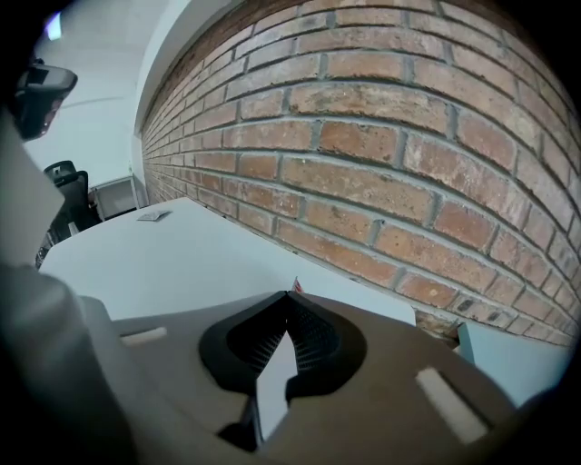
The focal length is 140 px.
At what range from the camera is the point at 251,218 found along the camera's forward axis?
12.41 inches

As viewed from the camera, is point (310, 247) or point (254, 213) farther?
point (254, 213)

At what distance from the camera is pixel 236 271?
22.2cm

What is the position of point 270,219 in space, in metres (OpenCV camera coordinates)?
(-0.039, -0.018, 0.283)

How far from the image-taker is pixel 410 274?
16.5 centimetres

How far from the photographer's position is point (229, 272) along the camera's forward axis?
8.48 inches

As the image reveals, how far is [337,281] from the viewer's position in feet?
0.728

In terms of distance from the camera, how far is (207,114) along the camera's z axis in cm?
28.9

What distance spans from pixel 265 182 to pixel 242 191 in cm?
7.5

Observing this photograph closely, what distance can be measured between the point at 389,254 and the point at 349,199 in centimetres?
10.5

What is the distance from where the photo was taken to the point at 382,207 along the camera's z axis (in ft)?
0.541

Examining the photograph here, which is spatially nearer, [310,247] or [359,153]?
[359,153]

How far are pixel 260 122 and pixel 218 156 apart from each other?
16.4cm

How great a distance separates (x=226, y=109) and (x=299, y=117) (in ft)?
0.685

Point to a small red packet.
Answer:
[295,284]

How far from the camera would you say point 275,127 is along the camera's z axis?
207 mm

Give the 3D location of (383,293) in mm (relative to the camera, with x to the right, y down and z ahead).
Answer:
(164, 115, 198)

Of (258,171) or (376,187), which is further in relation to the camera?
(258,171)
